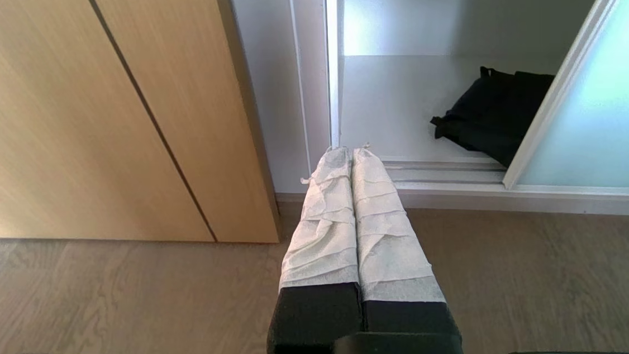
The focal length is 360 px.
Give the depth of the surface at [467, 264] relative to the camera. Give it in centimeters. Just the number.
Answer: 83.0
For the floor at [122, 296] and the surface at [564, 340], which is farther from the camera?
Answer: floor at [122, 296]
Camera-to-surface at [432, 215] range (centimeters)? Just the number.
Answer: 92.0
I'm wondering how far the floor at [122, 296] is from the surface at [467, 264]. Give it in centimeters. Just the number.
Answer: 79.6
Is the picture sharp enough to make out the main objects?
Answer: Yes, the main objects are reasonably clear, though the image is a little soft.
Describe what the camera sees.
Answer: The camera looks past two gripper fingers wrapped in whitish tape toward an open space with a white interior, where a crumpled black fabric item lies. Light wood panels stand on the left, and a frosted panel with a white frame is on the right. The floor in front is brownish with a wood-like grain.
